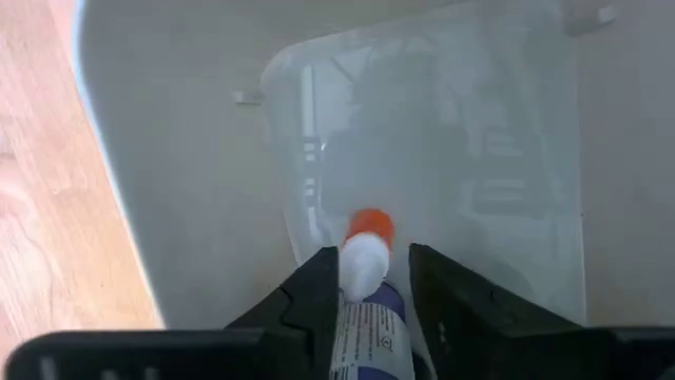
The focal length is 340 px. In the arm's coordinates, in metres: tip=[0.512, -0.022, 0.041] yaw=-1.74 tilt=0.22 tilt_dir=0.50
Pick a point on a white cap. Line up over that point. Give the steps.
White cap: at (359, 265)
Where the gripper would land: (371, 253)
Error right in the picture ≈ -0.003 m
Error up in the picture ≈ 0.001 m
Picture right, in the arm's axes = (cos(yaw), sin(yaw)) = (cos(-1.74), sin(-1.74)) = (-0.168, -0.986)
Picture up, in the arm's axes = (-sin(yaw), cos(yaw)) = (0.986, -0.168)
Move = error right × picture right + error up × picture up = -0.003 × (-0.168, -0.986) + 0.001 × (0.986, -0.168) = (0.001, 0.003) m
Goal = tip + move = (0.512, -0.022) + (0.001, 0.003) = (0.513, -0.019) m
Length of the move = √(0.001² + 0.003²) = 0.003 m
Already lined up (within 0.02 m)? 0.003 < 0.02, so yes
